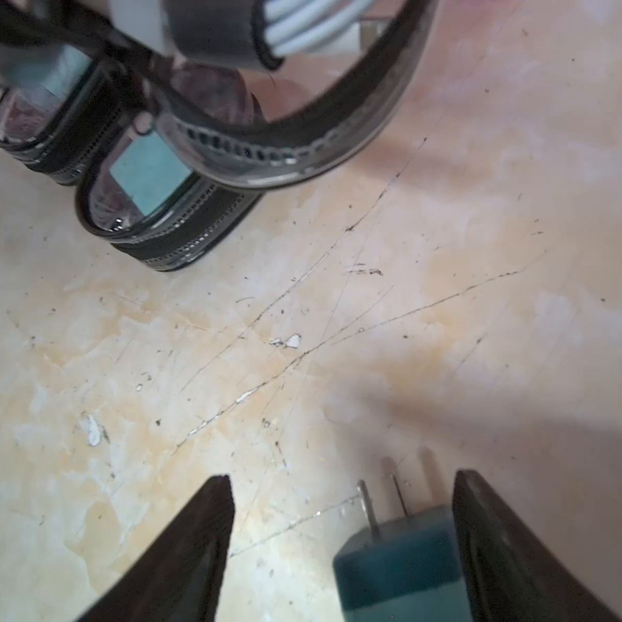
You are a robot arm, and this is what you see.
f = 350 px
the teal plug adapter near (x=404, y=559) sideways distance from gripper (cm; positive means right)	+2
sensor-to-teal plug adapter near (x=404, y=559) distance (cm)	10
